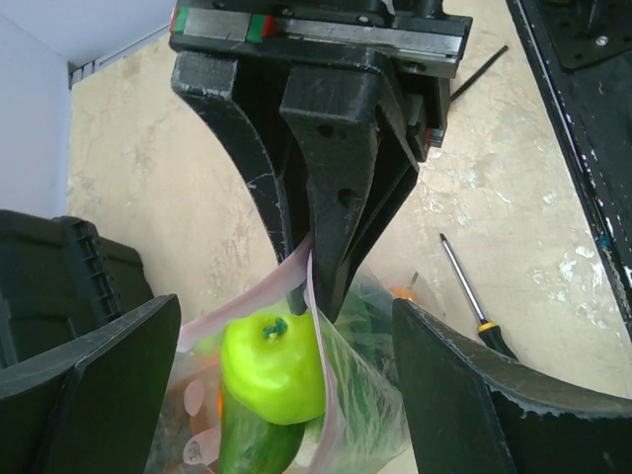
Tell me which of point (119, 43) and point (356, 298) is more distant from the lens.

point (119, 43)

Figure out whether point (589, 294) or point (465, 91) is nearer the camera.

point (589, 294)

What's the spatial distance between point (345, 171) and point (589, 294)? No need to be exact.

~0.35 m

What is the depth value of point (395, 114)? No need to be exact.

~0.12 m

How far into the scene is point (345, 171), counting from the camera? No need to be exact.

~0.12 m

